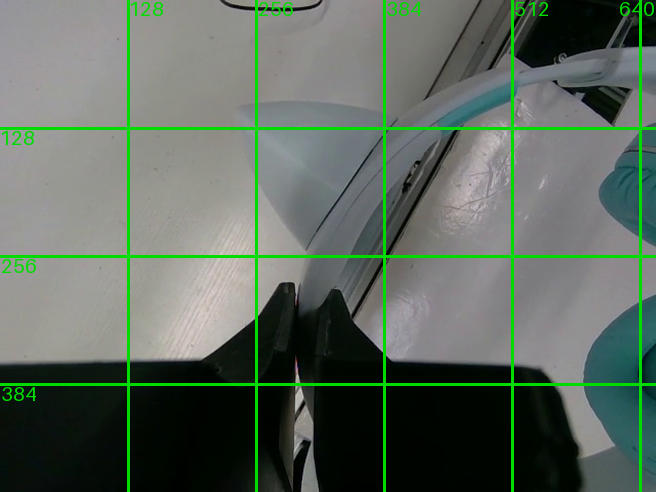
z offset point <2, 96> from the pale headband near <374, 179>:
0.24 m
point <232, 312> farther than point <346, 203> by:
0.26 m
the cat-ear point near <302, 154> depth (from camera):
0.12 m
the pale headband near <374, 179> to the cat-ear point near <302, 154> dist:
0.02 m
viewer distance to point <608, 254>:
0.39 m
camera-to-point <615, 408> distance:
0.15 m
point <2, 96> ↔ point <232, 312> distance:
0.27 m
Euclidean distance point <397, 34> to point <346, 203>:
0.32 m
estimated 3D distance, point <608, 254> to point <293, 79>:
0.35 m
